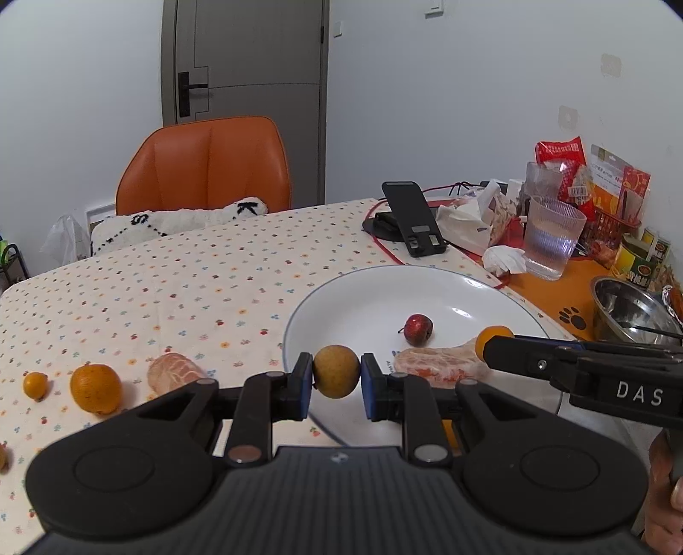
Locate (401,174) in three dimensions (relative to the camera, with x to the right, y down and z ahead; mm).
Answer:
(252, -452, 1229)

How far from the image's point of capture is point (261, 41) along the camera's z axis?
1.244 m

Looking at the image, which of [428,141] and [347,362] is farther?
[428,141]

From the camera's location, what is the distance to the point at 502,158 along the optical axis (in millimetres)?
797

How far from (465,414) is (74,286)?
463 millimetres

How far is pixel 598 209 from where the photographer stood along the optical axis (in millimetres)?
464

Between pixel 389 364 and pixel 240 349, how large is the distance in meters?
0.124

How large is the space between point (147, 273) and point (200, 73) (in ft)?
4.609

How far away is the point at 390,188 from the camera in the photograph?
0.426 m

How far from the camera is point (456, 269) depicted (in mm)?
378

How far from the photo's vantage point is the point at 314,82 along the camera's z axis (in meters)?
1.501

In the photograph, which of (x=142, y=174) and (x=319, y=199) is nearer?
(x=142, y=174)

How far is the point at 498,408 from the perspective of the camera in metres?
0.081

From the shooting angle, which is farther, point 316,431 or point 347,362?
point 316,431

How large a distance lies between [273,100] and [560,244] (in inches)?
62.44

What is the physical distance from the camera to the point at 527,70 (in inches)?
23.71

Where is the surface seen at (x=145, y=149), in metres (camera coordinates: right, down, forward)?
(-0.510, -0.358, 0.669)

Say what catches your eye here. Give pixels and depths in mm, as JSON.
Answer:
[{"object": "worktop", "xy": [150, 273], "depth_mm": 351}, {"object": "orange chair", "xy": [205, 165], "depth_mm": 724}, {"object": "grey door", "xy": [248, 98], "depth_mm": 1395}, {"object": "black handle", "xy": [185, 90], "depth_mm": 1211}, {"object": "white cushion", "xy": [171, 224], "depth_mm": 648}]
